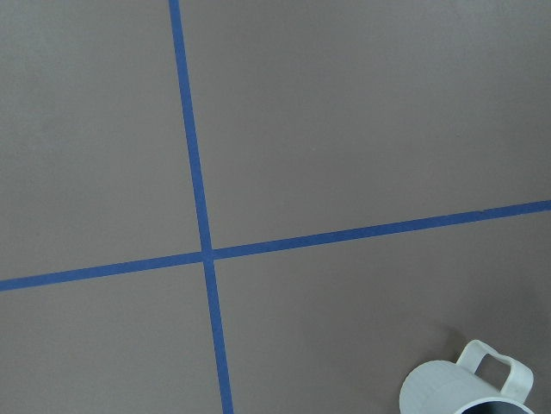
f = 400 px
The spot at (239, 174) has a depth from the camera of 38.8 cm.
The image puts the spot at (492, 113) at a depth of 39.1 cm.
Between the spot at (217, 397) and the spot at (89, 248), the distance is 18.6 cm.
